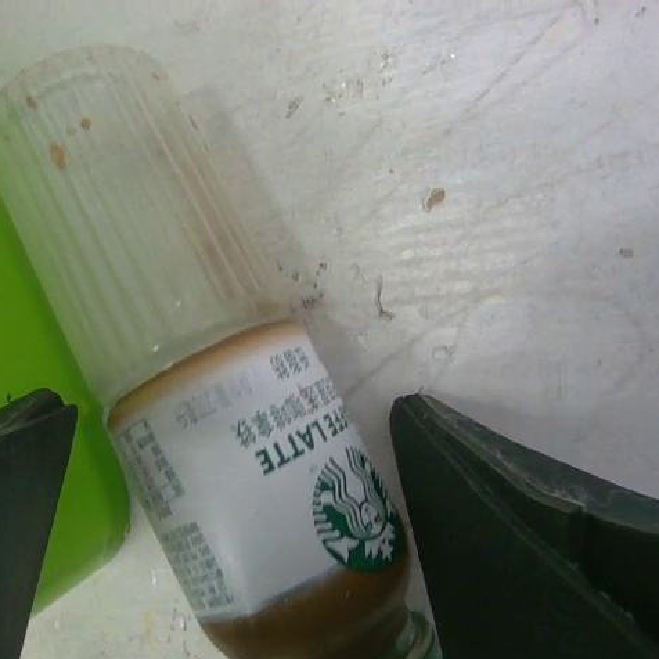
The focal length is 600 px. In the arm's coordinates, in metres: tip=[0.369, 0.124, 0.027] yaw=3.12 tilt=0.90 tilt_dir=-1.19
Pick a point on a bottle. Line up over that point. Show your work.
Bottle: pixel (241, 450)
Spot straight below the gripper: (231, 404)
Gap right in the picture ≈ 0.017 m
Gap up in the picture ≈ -0.003 m
Picture right, in the arm's axes = (cos(yaw), sin(yaw)) = (cos(3.12), sin(3.12)) = (-1.000, 0.022)
Picture up, in the arm's axes = (-sin(yaw), cos(yaw)) = (-0.022, -1.000)
Move = gap right * picture right + gap up * picture up = 0.017 * (-1.000, 0.022) + (-0.003) * (-0.022, -1.000) = (-0.017, 0.003) m
Target = tip + move = (0.369, 0.124) + (-0.017, 0.003) = (0.352, 0.127) m
Length of the move = sqrt((-0.017)^2 + 0.003^2) = 0.017 m
Lined up before moving (within 0.02 m)? 0.017 < 0.02, so yes
